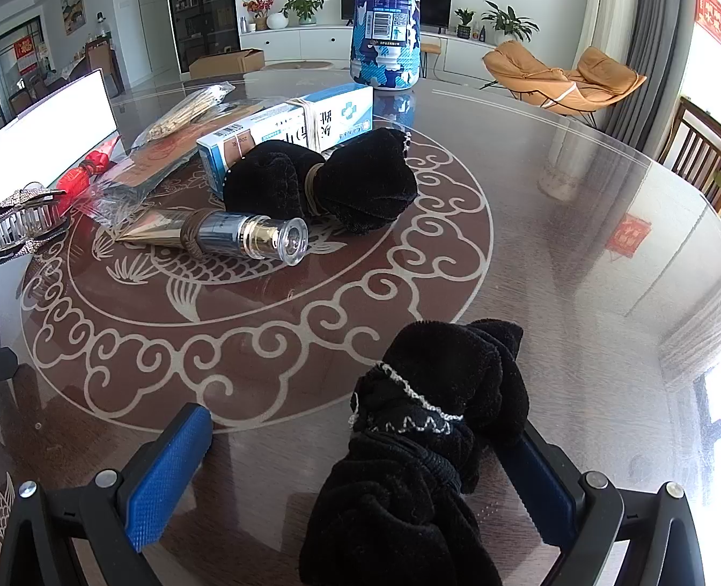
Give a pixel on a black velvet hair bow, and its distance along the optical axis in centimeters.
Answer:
(425, 459), 7.3 centimeters

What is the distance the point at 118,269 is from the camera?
0.156 meters

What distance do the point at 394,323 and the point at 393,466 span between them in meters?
0.075

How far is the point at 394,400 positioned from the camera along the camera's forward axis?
8.3 cm

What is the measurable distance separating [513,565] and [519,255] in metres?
0.153

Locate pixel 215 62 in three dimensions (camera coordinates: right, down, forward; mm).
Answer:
(-1212, -2005, 2120)

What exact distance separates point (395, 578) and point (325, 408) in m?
0.071

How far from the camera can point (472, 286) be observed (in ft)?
0.505

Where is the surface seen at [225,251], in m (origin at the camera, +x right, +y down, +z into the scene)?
(-0.063, -0.020, 0.146)

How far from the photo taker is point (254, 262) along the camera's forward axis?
0.522 ft

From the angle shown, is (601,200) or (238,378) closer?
(238,378)

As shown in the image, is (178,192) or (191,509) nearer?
(191,509)

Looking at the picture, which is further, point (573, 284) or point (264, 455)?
point (573, 284)

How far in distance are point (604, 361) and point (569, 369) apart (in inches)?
1.03

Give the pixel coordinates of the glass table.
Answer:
(585, 265)

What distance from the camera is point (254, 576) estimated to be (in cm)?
7.3

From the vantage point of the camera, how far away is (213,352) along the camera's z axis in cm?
12.7

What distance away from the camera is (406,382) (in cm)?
8.4

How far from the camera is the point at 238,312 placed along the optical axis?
0.140 meters
